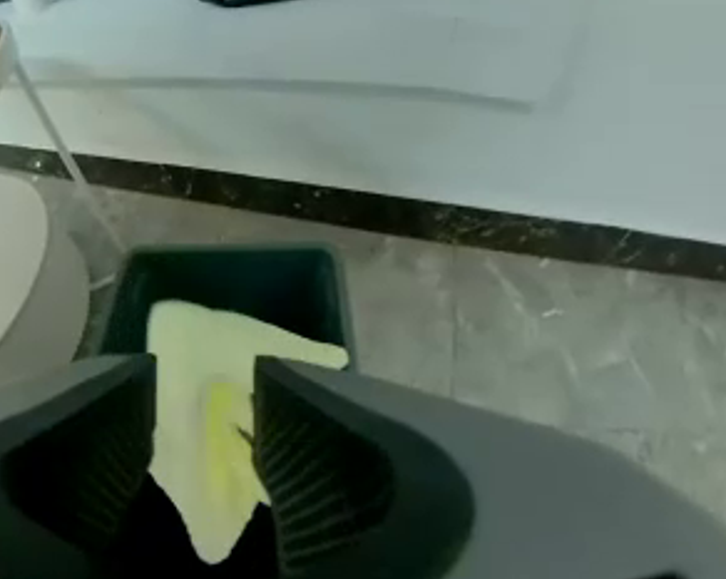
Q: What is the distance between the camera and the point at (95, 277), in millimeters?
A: 566 mm
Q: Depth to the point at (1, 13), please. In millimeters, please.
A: 422 mm
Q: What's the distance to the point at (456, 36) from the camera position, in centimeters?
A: 37.5 cm
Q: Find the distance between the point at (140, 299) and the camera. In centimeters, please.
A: 29.3 cm
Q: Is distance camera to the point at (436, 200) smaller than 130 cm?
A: yes
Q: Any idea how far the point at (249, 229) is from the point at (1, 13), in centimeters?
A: 81.3 cm
